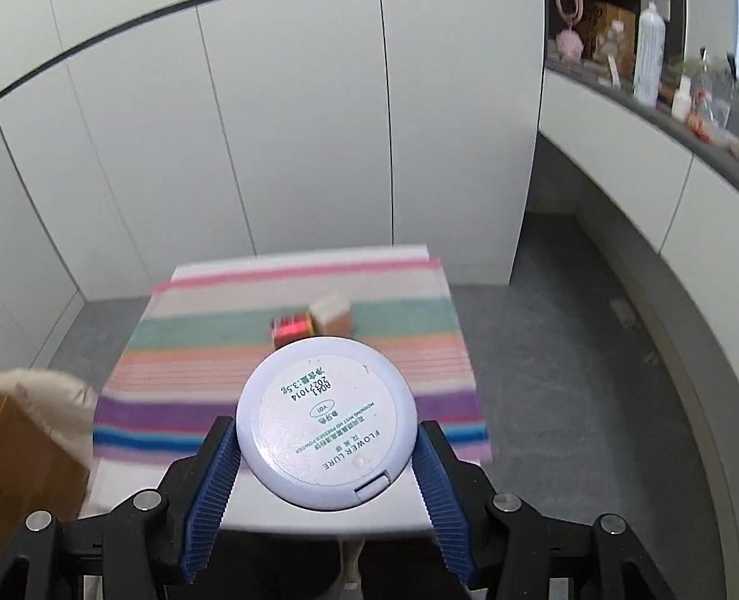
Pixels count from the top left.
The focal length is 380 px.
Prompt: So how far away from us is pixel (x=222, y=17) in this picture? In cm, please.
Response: 74.2 cm.

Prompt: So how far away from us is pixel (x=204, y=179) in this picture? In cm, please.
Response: 107.4 cm.

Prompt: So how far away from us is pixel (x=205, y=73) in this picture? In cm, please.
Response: 84.7 cm.

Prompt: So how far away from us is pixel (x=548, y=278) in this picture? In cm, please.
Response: 140.7 cm.

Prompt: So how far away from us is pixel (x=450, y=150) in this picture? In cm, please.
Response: 103.9 cm.

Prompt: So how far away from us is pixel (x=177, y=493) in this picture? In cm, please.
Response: 7.0 cm.

